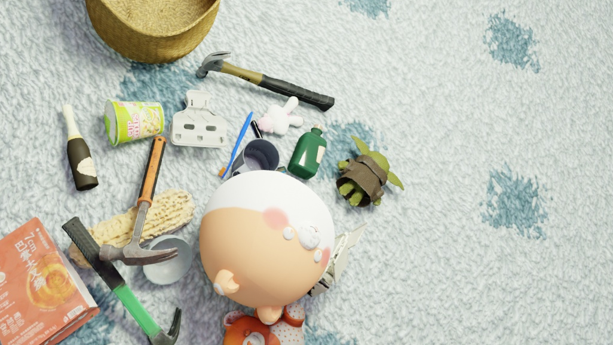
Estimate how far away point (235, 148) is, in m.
1.250
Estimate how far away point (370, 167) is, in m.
1.254
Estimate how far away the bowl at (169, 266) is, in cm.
110.8
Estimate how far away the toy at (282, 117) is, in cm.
129.4
